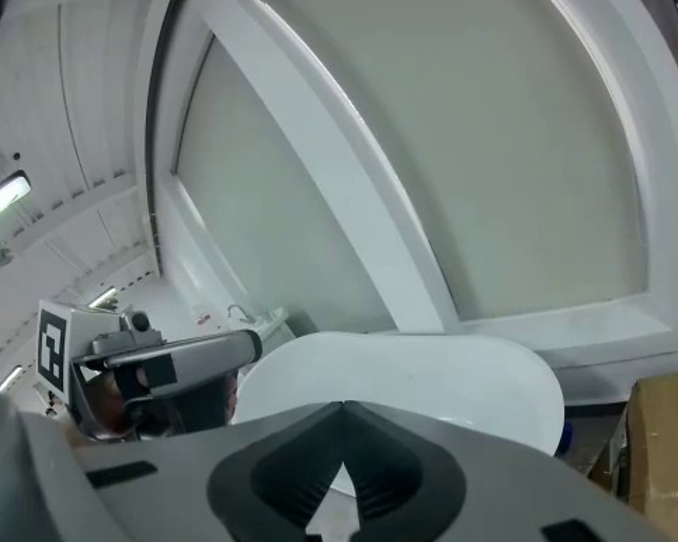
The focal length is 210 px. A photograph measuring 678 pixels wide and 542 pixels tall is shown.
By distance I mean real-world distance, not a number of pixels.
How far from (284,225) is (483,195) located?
995 mm

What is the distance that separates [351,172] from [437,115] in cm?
34.0

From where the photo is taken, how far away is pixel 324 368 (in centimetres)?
116.5

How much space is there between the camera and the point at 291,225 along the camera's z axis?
1.18 meters

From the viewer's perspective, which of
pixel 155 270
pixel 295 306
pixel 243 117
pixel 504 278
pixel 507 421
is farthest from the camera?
pixel 155 270

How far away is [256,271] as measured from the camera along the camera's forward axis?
167.3cm

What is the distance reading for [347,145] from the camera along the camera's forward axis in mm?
646

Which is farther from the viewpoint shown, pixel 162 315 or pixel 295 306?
pixel 162 315

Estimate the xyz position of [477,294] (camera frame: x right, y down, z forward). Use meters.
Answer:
(0.573, 0.086, 0.776)

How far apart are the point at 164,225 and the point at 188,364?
9.631 ft

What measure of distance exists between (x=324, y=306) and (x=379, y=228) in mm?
780

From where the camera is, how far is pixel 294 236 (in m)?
1.21

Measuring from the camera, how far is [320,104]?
62.1 cm

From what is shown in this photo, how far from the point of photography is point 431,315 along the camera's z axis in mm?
761

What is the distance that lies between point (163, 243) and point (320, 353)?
2.96m

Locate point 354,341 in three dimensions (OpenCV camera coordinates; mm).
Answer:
(77, 357, 1029)

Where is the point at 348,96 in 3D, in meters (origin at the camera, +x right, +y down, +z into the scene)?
(0.032, -0.669, 0.702)

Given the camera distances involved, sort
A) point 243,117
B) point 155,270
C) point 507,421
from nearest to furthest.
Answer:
point 507,421 < point 243,117 < point 155,270

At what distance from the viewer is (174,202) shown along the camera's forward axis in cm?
172.7

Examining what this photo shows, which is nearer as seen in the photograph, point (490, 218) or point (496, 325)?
point (490, 218)

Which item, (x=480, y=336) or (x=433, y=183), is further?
(x=433, y=183)

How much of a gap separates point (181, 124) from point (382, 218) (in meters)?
1.80

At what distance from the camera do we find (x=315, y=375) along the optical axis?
3.824 feet
